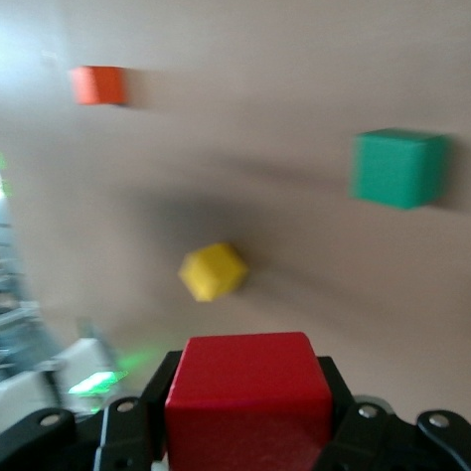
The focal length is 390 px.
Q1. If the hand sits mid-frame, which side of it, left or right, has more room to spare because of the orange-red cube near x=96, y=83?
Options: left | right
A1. right

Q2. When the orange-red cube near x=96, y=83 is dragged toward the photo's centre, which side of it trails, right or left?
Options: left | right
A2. left

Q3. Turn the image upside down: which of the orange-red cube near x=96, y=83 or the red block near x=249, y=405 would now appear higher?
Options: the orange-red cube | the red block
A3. the red block

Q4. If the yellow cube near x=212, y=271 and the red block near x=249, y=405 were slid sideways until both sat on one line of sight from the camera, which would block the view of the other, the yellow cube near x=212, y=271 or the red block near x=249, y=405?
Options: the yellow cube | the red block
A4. the red block

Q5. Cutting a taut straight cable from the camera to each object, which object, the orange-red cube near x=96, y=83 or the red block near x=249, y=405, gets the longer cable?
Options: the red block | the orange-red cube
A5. the orange-red cube

